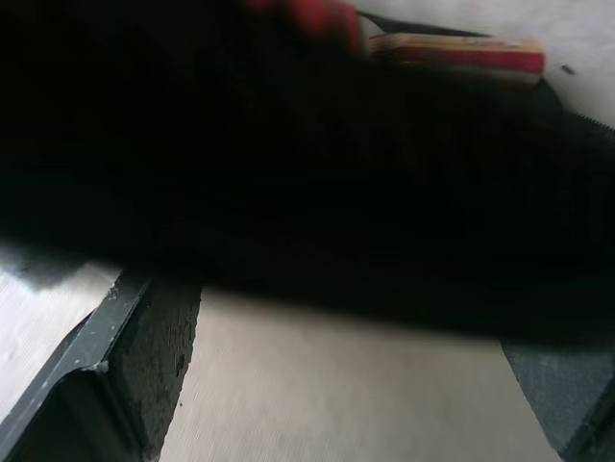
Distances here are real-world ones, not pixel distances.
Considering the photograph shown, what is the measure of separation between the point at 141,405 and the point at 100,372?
13mm

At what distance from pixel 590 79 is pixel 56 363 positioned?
0.30 metres

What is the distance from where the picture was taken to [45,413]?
54mm

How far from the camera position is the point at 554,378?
0.07 m

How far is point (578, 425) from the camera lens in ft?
0.21

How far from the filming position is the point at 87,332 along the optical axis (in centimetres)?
6.1

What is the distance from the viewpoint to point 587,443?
0.06 metres

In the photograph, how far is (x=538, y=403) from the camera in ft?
0.25

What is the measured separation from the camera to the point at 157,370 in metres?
0.07

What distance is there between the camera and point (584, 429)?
6.3cm

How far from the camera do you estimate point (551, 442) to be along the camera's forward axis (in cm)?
7.3

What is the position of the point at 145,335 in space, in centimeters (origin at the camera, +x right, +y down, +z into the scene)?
(-2.9, 1.8, 6.7)

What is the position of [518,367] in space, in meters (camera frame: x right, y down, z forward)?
(0.046, 0.029, 0.082)

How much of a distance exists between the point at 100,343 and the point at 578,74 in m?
0.30

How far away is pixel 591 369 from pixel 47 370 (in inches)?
3.40

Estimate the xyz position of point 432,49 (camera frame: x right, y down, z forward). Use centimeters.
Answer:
(7.2, -10.6, 21.5)
